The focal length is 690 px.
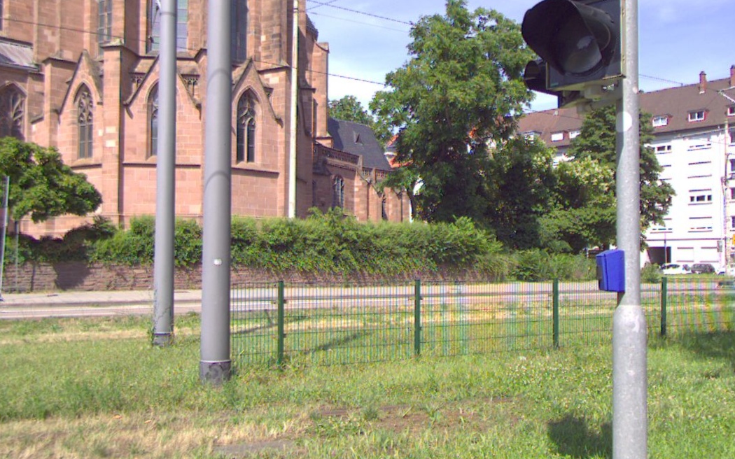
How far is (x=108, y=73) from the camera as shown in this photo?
114 ft

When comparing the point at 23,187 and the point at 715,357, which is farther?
the point at 23,187

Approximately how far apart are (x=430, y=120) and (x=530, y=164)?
37.0 ft

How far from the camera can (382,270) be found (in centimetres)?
3476

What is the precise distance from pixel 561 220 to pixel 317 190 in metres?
18.4

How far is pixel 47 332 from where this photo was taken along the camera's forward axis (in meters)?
13.4

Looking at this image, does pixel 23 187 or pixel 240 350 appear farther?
pixel 23 187

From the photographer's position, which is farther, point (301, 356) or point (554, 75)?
point (301, 356)

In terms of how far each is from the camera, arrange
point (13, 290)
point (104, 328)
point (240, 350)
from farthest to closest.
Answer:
point (13, 290) > point (104, 328) > point (240, 350)

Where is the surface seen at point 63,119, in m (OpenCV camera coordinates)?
(-16.31, -5.65, 36.72)

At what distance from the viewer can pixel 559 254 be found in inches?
1779

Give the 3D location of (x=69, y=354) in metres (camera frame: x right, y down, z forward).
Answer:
(-4.37, 1.76, 10.03)

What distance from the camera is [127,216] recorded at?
28300mm

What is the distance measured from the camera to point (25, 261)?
85.5 feet

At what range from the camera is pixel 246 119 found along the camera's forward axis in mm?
37778

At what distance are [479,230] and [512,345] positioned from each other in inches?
1160

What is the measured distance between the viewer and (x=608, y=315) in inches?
130

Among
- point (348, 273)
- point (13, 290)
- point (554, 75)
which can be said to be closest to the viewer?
point (554, 75)

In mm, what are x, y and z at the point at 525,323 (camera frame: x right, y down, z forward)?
(3243, 1858, 14223)

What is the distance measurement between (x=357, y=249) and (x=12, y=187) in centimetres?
1544

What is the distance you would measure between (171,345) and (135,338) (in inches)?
68.6

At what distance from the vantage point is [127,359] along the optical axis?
9728 millimetres

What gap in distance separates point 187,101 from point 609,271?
34524mm
